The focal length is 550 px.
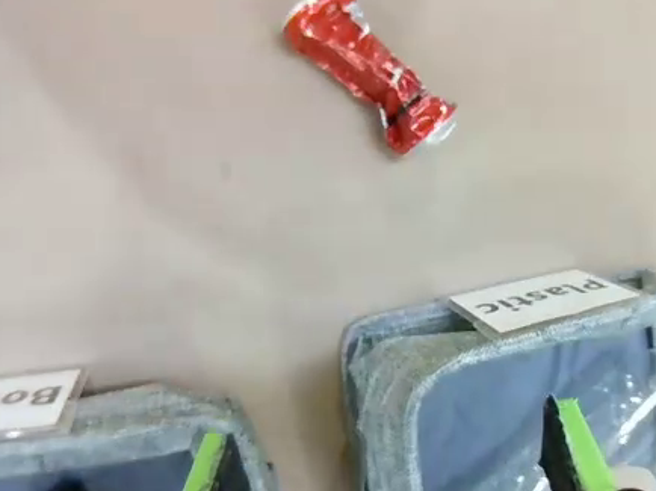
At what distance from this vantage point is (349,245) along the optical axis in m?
0.358

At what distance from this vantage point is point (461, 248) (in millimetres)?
374

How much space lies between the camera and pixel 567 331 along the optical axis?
25.6 cm

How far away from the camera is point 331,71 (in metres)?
0.358

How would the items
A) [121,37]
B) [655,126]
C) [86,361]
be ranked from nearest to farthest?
[86,361], [121,37], [655,126]

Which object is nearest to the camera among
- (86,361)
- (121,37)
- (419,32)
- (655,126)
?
(86,361)

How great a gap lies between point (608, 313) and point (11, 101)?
394 mm

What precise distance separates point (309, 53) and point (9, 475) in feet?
1.098

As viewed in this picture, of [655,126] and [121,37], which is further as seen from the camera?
[655,126]

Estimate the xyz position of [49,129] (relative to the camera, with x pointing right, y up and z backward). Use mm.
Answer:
(-186, 80, -329)

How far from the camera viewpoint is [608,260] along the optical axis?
1.308 feet

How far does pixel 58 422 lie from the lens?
24.2 centimetres

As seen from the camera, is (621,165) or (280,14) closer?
(280,14)

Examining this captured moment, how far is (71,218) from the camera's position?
1.067 ft

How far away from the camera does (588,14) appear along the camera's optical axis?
43.2 cm

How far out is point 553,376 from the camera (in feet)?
1.223

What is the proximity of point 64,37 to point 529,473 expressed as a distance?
0.461m

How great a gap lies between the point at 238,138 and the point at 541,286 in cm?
23.0

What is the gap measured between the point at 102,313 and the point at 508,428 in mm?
287

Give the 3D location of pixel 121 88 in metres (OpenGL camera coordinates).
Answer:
(-0.139, 0.107, -0.342)

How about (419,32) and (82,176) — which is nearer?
(82,176)

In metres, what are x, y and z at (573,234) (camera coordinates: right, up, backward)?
(0.189, 0.010, -0.394)

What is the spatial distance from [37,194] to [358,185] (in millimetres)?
215
